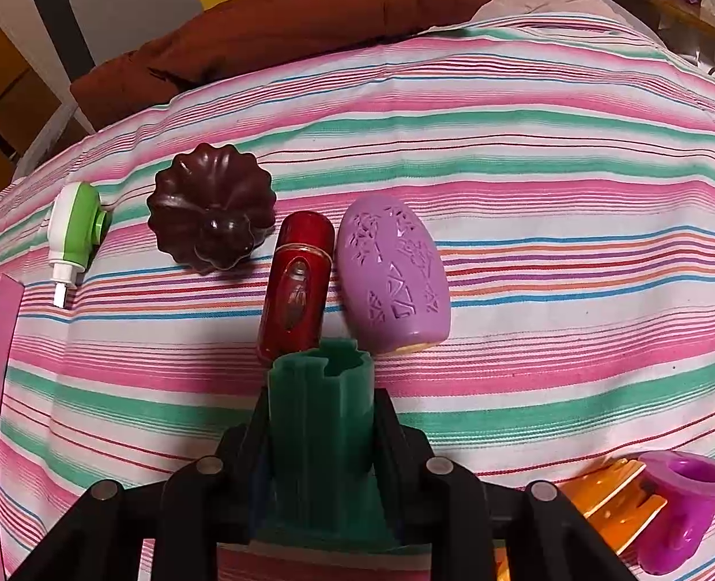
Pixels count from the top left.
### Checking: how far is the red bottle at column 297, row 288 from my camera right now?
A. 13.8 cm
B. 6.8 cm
A

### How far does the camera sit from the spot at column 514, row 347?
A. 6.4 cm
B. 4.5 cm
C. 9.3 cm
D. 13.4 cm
D

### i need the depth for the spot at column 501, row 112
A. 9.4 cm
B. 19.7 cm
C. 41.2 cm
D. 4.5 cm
B

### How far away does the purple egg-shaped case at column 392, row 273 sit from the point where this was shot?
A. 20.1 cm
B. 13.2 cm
B

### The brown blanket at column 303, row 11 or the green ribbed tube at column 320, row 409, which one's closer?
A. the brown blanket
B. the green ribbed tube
B

